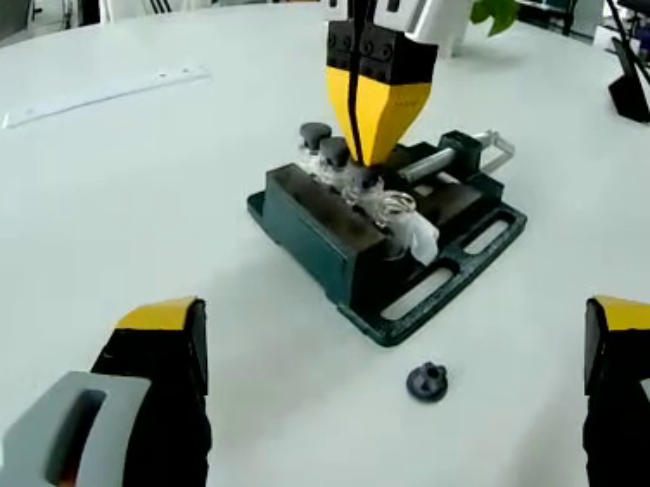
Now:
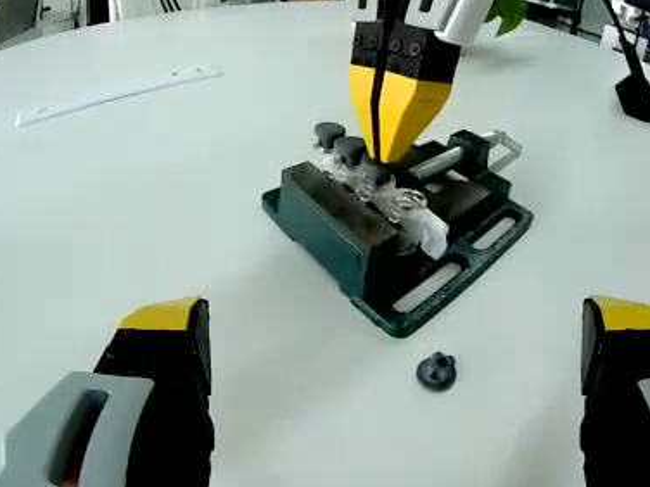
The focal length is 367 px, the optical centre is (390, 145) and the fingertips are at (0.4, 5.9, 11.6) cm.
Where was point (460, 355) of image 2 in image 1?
[453, 365]
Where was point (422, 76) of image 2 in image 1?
[395, 80]
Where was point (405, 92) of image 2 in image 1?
[379, 96]
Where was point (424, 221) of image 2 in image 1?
[413, 225]
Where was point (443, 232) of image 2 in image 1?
[433, 236]
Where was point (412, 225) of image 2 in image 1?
[400, 229]
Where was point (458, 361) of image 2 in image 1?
[450, 371]
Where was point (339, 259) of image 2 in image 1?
[325, 265]
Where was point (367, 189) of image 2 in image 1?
[353, 191]
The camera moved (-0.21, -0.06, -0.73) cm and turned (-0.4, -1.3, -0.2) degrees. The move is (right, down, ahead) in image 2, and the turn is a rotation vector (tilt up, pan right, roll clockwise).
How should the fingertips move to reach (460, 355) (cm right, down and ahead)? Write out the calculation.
In image 1: (453, 365)
Lens distortion: too large to triangulate
Depth ≈ 15.9 cm
Right of the camera ≈ 3.5 cm
Down from the camera ≈ 10.5 cm
Offset = (right, down, depth) - fingertips = (3.5, 10.5, 15.9) - (0.4, 5.9, 11.6) = (3.1, 4.6, 4.3) cm
Between the fingers? no
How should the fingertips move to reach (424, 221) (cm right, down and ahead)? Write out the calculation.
In image 1: (413, 225)
Lens distortion: small
Without the rotation = (413, 225) rotated by (0.4, 1.3, 0.2) degrees = (421, 223)
Shift in x = 421 - 424 = -3 px, too small to triangulate
Depth ≈ 18.3 cm
Right of the camera = (x - centre x) × depth / focal length = (424 - 390) × 18.3 / 367 = 1.7 cm
Down from the camera = (y - centre y) × depth / focal length = (221 - 145) × 18.3 / 367 = 3.8 cm
Offset = (right, down, depth) - fingertips = (1.7, 3.8, 18.3) - (0.4, 5.9, 11.6) = (1.3, -2.1, 6.7) cm
Between the fingers? no
